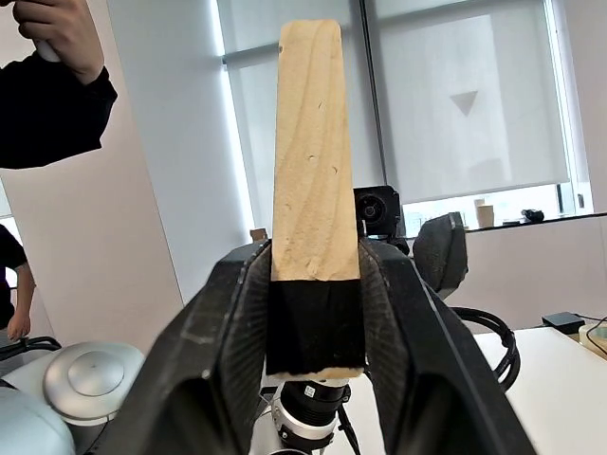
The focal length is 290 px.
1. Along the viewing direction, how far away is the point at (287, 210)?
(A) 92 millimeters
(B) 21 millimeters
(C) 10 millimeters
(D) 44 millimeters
A
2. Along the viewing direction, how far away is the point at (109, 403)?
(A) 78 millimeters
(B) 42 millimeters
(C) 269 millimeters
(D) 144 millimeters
C
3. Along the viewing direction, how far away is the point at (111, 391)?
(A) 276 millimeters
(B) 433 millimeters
A
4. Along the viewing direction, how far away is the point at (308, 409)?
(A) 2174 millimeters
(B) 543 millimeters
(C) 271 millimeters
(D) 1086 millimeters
C
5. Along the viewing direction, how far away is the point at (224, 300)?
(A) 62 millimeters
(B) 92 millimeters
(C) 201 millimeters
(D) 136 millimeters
A
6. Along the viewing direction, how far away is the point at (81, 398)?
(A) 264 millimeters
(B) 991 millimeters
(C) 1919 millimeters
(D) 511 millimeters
A
